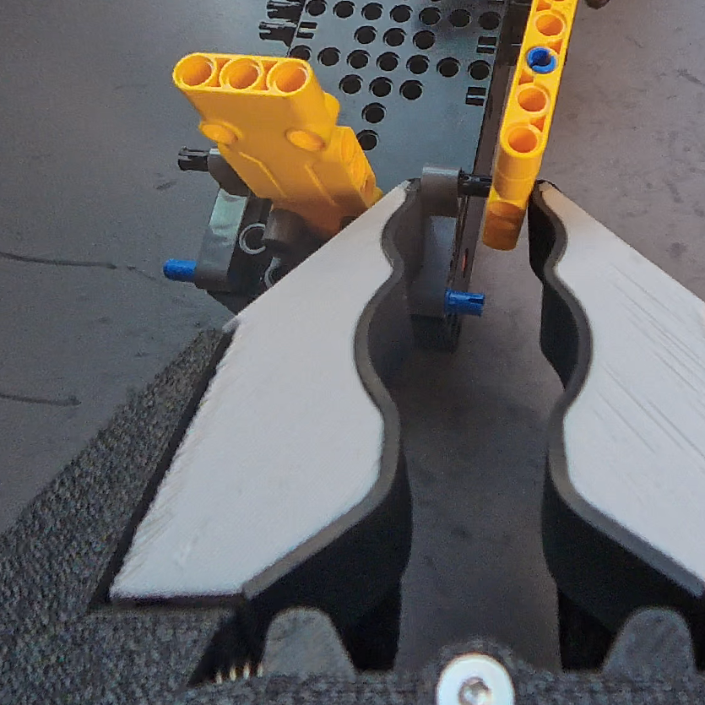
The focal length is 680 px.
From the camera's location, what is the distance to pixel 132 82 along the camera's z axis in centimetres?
21.7

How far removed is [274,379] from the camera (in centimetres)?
9.1

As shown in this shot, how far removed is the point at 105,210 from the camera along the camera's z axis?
20.6 cm

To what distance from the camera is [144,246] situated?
0.200 m

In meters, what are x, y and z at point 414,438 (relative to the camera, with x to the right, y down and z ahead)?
(0.017, 0.019, 0.169)

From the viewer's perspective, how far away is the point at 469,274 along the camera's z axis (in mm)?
170

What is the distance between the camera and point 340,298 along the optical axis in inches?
4.03

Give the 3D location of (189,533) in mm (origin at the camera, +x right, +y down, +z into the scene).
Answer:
(-15, 17, 75)

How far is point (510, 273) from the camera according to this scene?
17.3cm

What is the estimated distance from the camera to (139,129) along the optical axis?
212 millimetres

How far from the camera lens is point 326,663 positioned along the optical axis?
0.063m
